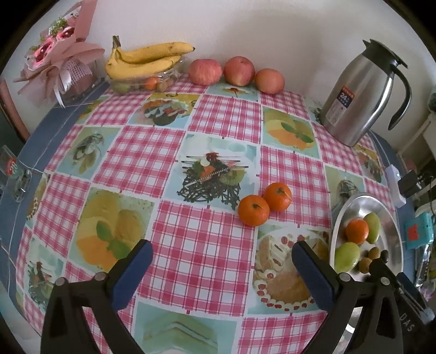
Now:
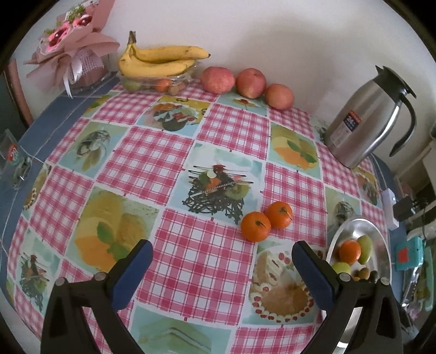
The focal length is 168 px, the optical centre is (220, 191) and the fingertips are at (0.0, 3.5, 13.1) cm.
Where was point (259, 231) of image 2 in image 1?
[257, 214]
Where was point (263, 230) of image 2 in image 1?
[261, 213]
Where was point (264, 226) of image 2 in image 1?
[261, 208]
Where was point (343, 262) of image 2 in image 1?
[351, 242]
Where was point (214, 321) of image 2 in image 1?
[217, 313]
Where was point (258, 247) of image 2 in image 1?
[259, 232]
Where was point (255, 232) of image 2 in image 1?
[253, 216]
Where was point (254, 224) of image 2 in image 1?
[251, 208]
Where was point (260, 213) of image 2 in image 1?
[257, 196]
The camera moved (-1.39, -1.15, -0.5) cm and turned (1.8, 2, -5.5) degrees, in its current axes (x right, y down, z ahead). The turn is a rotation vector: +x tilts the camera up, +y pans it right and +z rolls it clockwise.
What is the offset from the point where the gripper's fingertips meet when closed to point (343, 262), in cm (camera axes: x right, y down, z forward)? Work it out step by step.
Same point in image 1: (351, 242)
Lens distortion: too large to triangulate
Depth by eye ~ 19.7 cm
Right of the camera ~ 19.6 cm
Down from the camera ~ 11.3 cm
From the fingertips = (right, down, depth) - fingertips = (19.6, 11.3, 19.7) - (0.0, 3.5, 13.1) = (19.6, 7.8, 6.6) cm
Would closing now pinch that exact spot? no
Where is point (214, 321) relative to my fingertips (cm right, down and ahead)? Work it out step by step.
Same point in image 1: (217, 313)
Lens distortion: too large to triangulate
Depth by eye ~ 15.1 cm
Right of the camera ~ -0.8 cm
Down from the camera ~ 15.0 cm
From the fingertips = (right, down, depth) - fingertips = (-0.8, 15.0, 15.1) - (0.0, 3.5, 13.1) = (-0.8, 11.5, 2.0) cm
Would closing now pinch that exact spot? no
